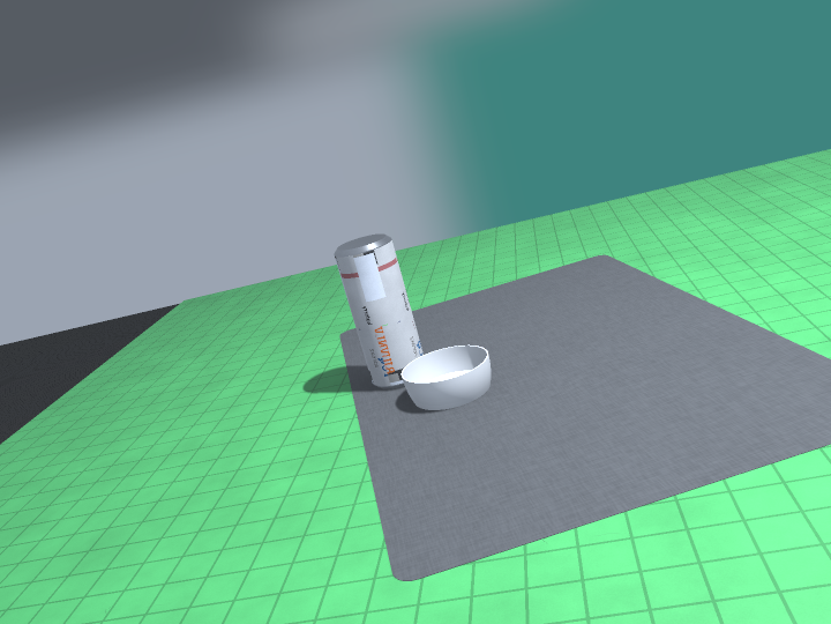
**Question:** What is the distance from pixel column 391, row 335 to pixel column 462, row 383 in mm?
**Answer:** 94

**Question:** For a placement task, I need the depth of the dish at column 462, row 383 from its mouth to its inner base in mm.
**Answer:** 22

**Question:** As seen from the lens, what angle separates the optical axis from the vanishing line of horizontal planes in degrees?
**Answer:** 16

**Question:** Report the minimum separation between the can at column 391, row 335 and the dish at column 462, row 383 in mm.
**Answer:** 14

